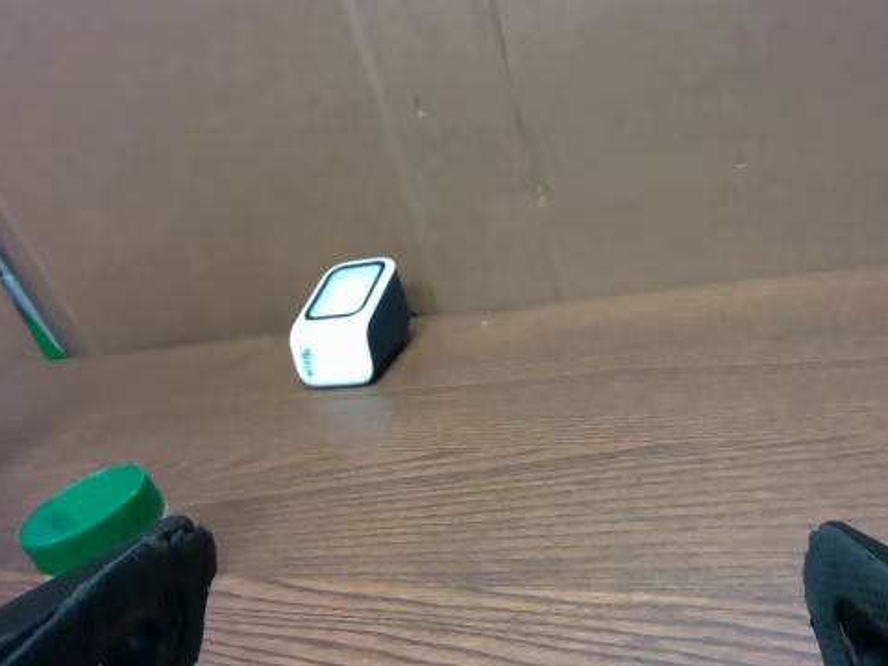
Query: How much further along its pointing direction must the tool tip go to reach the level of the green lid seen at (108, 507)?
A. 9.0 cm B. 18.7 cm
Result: B
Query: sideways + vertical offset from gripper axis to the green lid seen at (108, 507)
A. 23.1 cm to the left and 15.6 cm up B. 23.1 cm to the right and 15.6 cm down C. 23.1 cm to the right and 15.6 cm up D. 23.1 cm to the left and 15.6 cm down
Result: D
